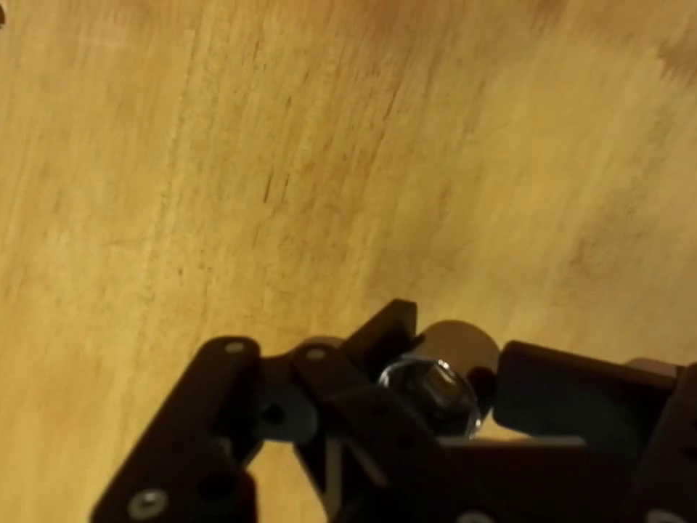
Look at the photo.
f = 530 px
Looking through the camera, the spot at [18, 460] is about 23.8 cm away.
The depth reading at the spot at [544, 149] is 19.7 cm.
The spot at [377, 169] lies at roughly 20.0 cm from the camera.
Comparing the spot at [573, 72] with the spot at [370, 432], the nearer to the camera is the spot at [370, 432].
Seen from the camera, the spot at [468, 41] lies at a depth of 18.8 cm.
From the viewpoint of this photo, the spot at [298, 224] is 20.7 cm away.
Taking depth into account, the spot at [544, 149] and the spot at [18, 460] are 25.9 cm apart.
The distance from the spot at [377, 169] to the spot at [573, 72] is 7.7 cm.
